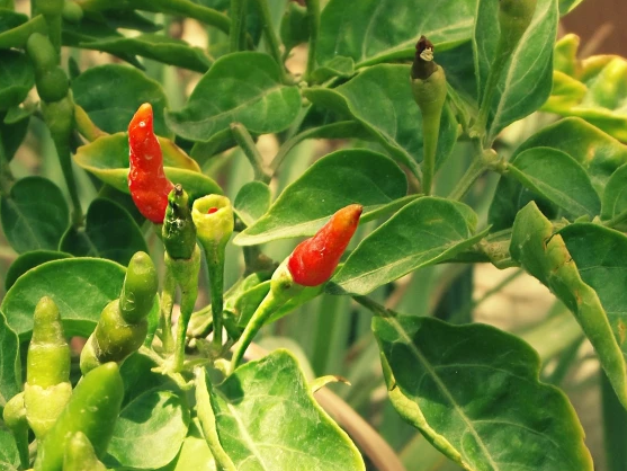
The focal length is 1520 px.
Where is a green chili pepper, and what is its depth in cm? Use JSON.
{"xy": [428, 104], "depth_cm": 32.6}
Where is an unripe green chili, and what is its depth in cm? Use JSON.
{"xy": [179, 270], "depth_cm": 30.6}
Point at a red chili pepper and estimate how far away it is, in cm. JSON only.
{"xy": [146, 167], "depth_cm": 32.3}
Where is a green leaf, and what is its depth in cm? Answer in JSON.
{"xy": [331, 194], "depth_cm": 34.0}
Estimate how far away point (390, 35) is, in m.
0.383
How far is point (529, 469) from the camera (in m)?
0.324
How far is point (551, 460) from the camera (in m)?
0.324
